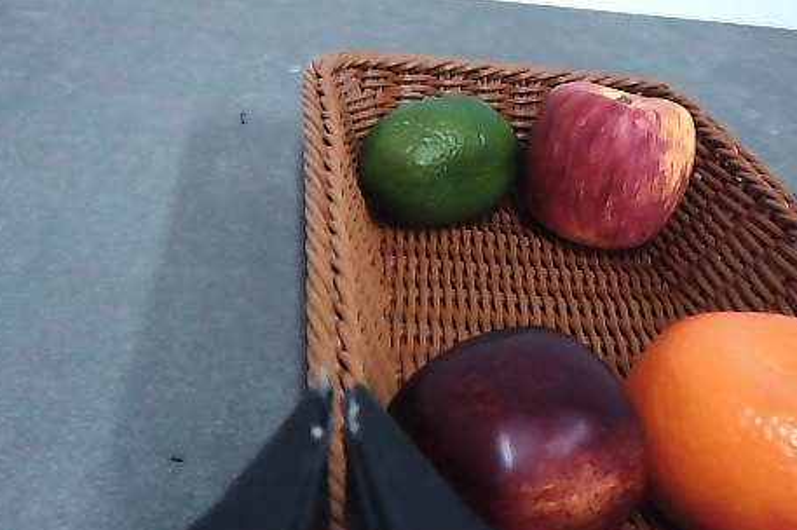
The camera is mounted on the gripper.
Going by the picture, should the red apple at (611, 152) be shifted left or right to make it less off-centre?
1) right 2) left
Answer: 2
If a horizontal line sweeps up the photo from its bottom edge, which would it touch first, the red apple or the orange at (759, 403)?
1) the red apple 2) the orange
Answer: 2
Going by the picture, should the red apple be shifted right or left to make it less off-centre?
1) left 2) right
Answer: 1
